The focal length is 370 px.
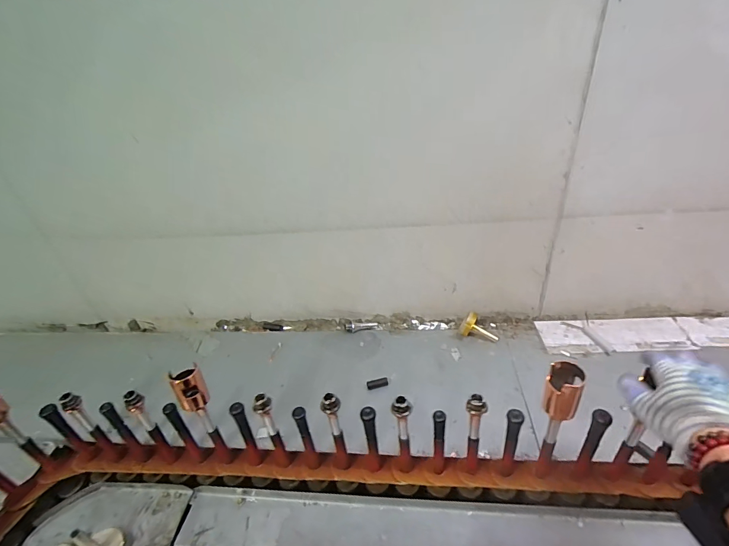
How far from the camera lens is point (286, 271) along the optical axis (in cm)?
93.0

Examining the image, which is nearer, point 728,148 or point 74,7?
point 74,7

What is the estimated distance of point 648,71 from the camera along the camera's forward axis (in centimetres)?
60.4

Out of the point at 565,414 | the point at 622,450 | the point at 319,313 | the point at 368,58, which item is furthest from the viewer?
the point at 319,313

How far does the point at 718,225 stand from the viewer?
73.7 centimetres

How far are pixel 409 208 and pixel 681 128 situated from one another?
483 millimetres

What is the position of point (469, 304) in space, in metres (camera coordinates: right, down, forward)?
(0.255, 0.075, 0.907)

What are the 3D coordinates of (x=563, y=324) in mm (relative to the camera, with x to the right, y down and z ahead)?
(473, 122, 891)

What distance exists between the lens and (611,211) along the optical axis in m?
0.74

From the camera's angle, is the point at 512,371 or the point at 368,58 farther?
the point at 512,371

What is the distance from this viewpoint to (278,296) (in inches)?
38.71

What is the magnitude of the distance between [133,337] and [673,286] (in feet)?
4.40

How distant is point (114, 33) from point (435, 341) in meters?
0.77

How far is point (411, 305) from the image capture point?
3.034 ft

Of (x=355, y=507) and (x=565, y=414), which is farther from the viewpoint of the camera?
(x=355, y=507)

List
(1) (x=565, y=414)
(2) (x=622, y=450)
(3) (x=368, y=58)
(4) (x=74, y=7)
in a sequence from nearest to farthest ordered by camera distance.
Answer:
(4) (x=74, y=7)
(1) (x=565, y=414)
(2) (x=622, y=450)
(3) (x=368, y=58)

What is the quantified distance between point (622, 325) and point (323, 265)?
0.71 metres

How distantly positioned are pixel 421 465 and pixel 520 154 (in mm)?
574

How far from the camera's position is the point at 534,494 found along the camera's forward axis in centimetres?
61.5

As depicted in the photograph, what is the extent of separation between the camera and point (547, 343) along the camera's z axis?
83.9 centimetres

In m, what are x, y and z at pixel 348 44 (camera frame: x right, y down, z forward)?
(-0.027, -0.380, 0.621)

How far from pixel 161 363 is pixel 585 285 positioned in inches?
42.17

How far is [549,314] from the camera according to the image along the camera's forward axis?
0.91 m
